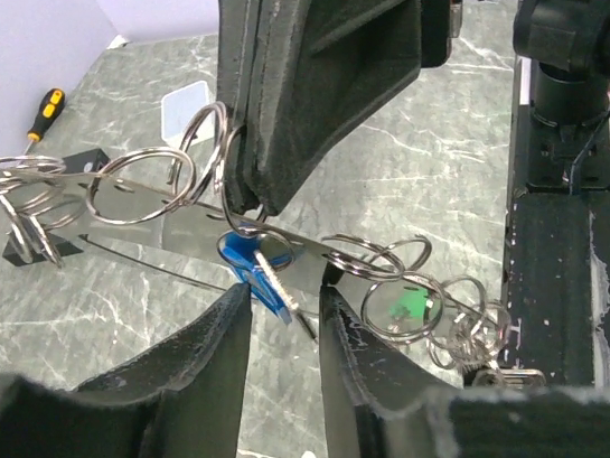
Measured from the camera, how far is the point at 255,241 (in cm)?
14.2

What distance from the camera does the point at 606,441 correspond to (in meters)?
0.032

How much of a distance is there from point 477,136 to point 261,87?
17.81 inches

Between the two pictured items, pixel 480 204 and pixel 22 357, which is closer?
pixel 480 204

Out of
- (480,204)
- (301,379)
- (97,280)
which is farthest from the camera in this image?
(97,280)

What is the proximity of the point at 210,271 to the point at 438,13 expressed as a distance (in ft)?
1.318

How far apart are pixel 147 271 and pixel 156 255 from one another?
0.021m

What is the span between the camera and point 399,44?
141mm

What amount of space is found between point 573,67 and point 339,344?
38.6cm

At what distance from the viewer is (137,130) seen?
2.292 ft

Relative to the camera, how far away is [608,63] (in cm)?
37.9

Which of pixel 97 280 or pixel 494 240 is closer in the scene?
pixel 494 240

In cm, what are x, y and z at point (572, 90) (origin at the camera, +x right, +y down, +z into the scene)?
(23.3, -12.1, 42.1)

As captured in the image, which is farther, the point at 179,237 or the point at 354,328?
the point at 179,237

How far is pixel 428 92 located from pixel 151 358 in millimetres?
539

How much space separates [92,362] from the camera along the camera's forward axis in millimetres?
480

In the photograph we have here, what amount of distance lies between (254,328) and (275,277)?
32.2cm

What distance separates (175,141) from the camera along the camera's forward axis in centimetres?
62.9

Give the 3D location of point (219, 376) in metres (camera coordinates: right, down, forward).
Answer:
(-0.016, 0.028, 0.090)

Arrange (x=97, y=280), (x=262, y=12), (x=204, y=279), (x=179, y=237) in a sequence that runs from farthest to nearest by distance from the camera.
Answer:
(x=97, y=280) → (x=204, y=279) → (x=179, y=237) → (x=262, y=12)

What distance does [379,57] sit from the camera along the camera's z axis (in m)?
0.141

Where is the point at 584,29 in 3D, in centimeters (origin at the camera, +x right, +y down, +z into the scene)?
(21.0, -14.9, 36.2)

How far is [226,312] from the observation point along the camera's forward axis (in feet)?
0.372
